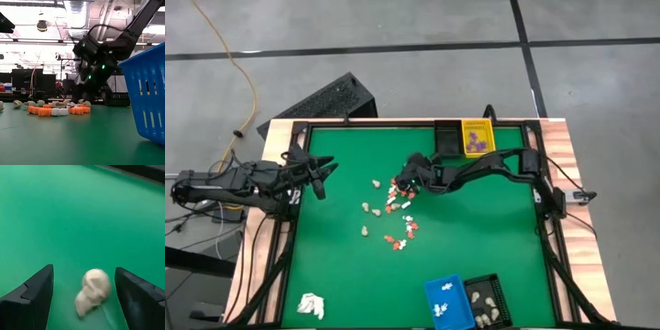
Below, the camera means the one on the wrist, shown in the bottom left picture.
Q: Which is further into the scene, the spot at pixel (43, 250) or the cream skull near (93, 291)? Answer in a sentence.
A: When the spot at pixel (43, 250) and the cream skull near (93, 291) are compared by camera distance, the farther is the spot at pixel (43, 250).
Q: How far does the spot at pixel (27, 240) lie from the point of view of this shot? Roughly is fine. Answer in a sentence.
A: The estimated depth of the spot at pixel (27, 240) from the camera is 137 mm.
Q: Looking at this photo, what's the depth of the spot at pixel (85, 301)? Roughly is fine. Answer in a sentence.
A: The estimated depth of the spot at pixel (85, 301) from the camera is 106 mm.
Q: How far does the spot at pixel (50, 282) lie from the point of view of this shot? Roughly is fine. Answer in a sentence.
A: The distance from the camera to the spot at pixel (50, 282) is 91 mm.
